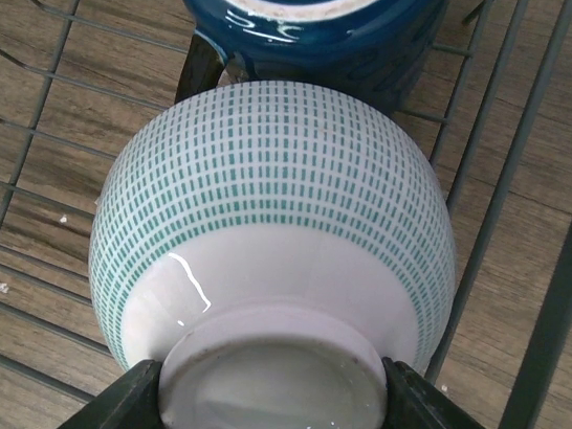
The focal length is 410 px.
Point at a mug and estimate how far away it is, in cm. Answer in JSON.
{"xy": [357, 41], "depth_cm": 10.5}
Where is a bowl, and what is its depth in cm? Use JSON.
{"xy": [271, 253], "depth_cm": 8.2}
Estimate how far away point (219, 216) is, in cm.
8.4
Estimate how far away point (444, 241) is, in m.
0.100
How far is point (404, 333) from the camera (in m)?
0.094
